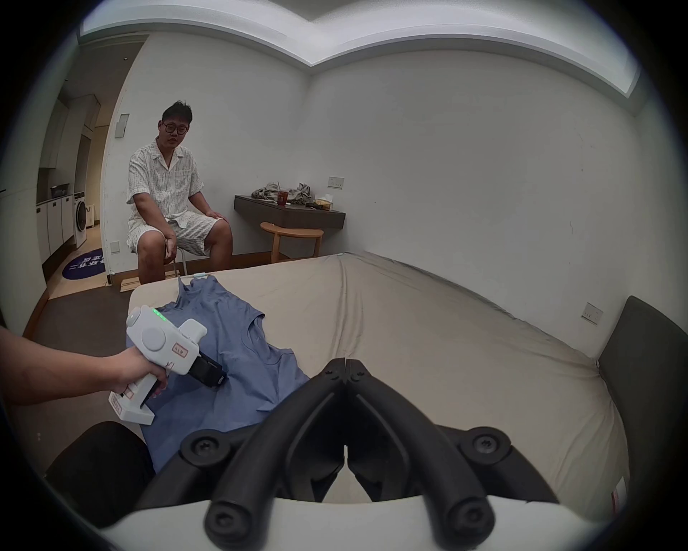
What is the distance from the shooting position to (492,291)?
105.4 centimetres

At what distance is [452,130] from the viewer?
3.273ft

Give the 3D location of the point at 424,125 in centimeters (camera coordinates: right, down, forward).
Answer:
(56.4, -105.8, 110.7)

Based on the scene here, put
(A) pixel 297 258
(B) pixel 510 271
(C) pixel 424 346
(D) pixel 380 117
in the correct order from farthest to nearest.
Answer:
(A) pixel 297 258
(D) pixel 380 117
(B) pixel 510 271
(C) pixel 424 346

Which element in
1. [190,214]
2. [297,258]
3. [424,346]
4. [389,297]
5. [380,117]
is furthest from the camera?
[297,258]

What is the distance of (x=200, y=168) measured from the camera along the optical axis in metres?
1.361

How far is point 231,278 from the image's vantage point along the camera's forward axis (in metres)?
0.746

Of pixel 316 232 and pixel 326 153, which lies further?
pixel 326 153

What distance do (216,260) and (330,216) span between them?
2.957 feet

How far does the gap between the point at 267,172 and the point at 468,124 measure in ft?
6.158

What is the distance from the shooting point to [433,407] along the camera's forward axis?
0.373 meters

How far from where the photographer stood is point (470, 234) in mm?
1092

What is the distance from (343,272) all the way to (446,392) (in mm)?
753

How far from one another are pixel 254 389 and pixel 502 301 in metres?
1.351

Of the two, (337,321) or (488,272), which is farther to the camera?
(488,272)

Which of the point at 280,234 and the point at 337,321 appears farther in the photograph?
the point at 280,234

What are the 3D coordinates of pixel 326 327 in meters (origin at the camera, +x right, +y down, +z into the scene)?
(-0.052, 0.154, 0.595)

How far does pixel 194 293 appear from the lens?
558 mm

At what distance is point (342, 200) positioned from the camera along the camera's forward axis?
1.670 m

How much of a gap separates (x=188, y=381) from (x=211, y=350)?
0.355ft

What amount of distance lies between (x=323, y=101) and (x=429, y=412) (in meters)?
2.439

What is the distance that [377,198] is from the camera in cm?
146.4

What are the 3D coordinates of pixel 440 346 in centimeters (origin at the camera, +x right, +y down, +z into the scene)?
(31.8, 23.1, 60.0)
